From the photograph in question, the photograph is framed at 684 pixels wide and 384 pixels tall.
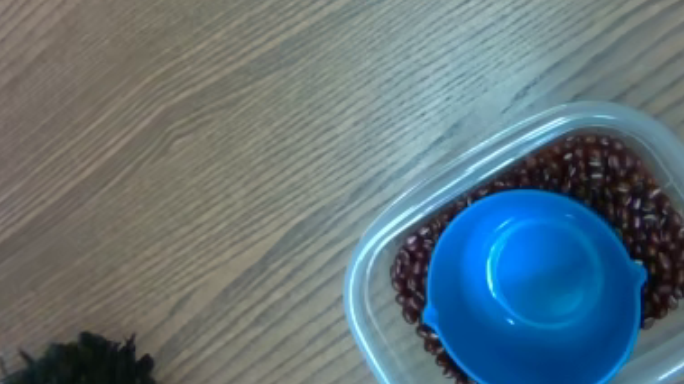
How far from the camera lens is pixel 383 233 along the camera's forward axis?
0.26m

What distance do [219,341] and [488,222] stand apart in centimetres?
19.3

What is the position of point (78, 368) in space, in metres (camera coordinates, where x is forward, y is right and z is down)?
(0.086, -0.035, 0.024)

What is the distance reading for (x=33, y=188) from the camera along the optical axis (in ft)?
1.32

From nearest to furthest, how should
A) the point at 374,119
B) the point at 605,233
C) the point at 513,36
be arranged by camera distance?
the point at 605,233, the point at 513,36, the point at 374,119

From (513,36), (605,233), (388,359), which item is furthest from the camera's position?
(513,36)

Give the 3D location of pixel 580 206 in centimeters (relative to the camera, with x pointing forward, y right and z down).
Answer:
(22.2, 9.4, 0.6)

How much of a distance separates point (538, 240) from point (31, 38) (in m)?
0.34

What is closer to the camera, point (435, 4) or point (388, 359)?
point (388, 359)

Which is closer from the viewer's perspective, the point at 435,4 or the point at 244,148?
the point at 435,4

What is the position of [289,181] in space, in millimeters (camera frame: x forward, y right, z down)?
(346, -29, -7)

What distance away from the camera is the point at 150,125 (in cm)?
37.2

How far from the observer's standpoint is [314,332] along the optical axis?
348 millimetres

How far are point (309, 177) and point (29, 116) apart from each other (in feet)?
0.64

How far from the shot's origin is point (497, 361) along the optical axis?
0.825 ft

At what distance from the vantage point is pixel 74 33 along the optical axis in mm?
385

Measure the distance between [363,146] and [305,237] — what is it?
62 millimetres

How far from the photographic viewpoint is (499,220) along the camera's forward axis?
0.845 feet

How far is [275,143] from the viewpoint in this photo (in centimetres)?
34.7

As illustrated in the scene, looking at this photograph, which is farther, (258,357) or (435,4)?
(258,357)

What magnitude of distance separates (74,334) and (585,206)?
33.0 cm

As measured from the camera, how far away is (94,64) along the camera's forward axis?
382 mm

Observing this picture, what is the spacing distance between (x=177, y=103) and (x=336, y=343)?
17.1 cm
